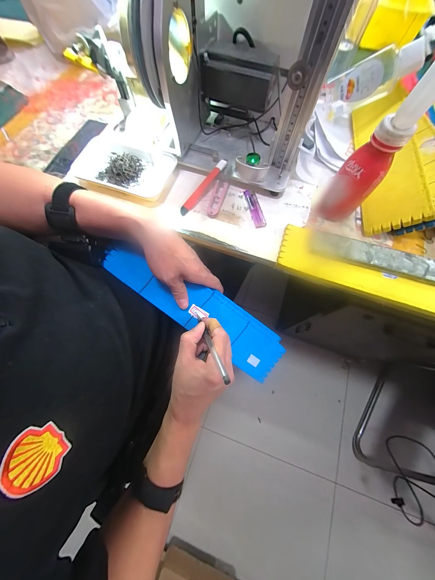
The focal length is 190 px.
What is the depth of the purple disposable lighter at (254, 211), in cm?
32.7
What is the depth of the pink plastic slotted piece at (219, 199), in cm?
33.1
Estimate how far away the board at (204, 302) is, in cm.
32.6
